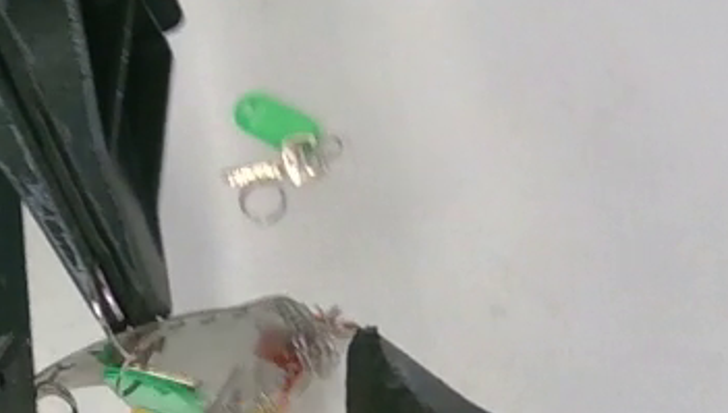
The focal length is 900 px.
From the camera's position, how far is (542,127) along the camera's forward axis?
18.97 inches

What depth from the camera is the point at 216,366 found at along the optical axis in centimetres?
21.0

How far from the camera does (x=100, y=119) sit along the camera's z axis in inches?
7.61

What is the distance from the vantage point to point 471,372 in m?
0.43

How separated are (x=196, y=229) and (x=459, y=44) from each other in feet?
0.56

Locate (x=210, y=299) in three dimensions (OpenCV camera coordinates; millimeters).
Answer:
(-76, 46, 435)

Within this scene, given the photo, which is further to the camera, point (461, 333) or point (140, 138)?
point (461, 333)

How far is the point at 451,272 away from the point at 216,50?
6.82 inches

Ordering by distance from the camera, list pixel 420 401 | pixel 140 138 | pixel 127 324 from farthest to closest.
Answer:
pixel 140 138 → pixel 127 324 → pixel 420 401

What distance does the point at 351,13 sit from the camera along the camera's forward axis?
19.73 inches

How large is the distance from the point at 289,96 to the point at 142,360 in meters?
0.30

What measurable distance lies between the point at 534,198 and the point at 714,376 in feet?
0.38

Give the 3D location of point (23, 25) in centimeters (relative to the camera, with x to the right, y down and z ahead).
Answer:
(-6.7, -3.6, 17.0)

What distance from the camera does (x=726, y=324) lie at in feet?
1.48

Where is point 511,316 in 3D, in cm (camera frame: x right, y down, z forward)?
(6.7, 5.3, 44.3)

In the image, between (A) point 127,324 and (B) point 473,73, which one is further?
(B) point 473,73

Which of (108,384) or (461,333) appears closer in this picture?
(108,384)

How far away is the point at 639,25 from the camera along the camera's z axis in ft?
1.67

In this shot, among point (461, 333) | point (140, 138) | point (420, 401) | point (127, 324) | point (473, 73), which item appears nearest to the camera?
point (420, 401)

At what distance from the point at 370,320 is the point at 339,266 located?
0.101 feet

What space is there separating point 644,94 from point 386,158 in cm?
13.6

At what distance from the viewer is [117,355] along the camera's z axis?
0.19 meters

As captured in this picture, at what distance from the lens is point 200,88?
1.568 ft
